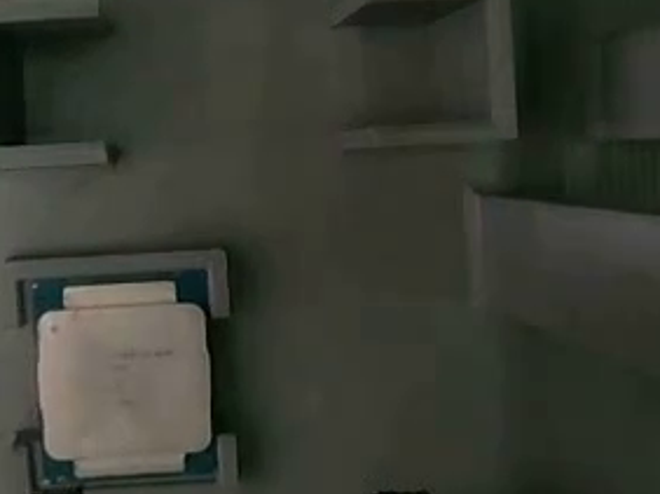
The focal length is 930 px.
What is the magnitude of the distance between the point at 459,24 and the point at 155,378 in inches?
4.53

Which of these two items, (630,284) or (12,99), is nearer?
(630,284)

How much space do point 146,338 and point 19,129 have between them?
6.2 cm

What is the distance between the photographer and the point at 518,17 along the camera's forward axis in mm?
256

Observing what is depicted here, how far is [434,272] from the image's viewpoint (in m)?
0.259

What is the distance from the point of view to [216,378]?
0.250m

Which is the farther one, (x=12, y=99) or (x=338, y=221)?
(x=338, y=221)

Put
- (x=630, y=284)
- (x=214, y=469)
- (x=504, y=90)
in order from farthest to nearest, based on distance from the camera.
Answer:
(x=214, y=469) > (x=504, y=90) > (x=630, y=284)

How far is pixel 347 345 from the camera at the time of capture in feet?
0.841

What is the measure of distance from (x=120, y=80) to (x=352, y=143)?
0.205ft

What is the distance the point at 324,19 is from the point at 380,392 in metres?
0.101

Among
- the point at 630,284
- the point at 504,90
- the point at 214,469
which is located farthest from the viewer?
the point at 214,469

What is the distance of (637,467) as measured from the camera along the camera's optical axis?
27.6cm

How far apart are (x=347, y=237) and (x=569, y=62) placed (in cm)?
7.7

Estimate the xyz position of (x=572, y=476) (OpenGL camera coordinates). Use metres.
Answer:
(0.065, -0.062, -0.273)

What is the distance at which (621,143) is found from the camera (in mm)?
265

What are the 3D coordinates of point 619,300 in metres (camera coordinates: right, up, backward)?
(0.052, -0.009, -0.183)

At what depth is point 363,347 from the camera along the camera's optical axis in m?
0.257

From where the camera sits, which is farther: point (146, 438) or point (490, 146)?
point (490, 146)

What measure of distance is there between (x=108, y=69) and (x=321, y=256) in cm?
7.5

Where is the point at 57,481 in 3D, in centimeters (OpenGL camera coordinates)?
(-6.9, -6.0, -23.3)

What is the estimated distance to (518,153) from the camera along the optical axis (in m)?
0.260

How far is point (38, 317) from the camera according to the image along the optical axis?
227mm
